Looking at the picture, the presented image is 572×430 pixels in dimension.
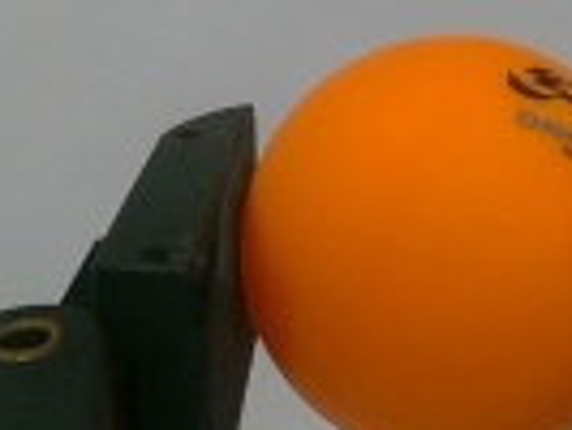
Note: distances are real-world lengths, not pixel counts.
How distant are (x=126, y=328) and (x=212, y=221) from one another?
0.50 inches

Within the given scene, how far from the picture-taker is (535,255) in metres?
0.08

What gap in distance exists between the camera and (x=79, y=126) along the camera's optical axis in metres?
0.23

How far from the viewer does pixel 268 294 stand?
8.8 cm

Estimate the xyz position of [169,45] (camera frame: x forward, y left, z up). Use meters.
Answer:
(0.241, 0.029, 0.044)

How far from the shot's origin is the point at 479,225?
0.08 m

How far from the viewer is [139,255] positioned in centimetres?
7.8

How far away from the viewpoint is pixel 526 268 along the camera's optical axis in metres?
0.08

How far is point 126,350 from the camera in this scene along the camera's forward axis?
3.05 inches

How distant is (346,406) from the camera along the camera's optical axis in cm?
8.6

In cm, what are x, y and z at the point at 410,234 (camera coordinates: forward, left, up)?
(7.8, -1.1, -0.2)

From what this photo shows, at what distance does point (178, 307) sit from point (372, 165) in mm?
20

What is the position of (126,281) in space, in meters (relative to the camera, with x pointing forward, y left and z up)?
(0.076, 0.013, -0.005)

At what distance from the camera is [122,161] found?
22.1 cm

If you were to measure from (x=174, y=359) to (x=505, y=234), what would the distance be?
1.15 inches
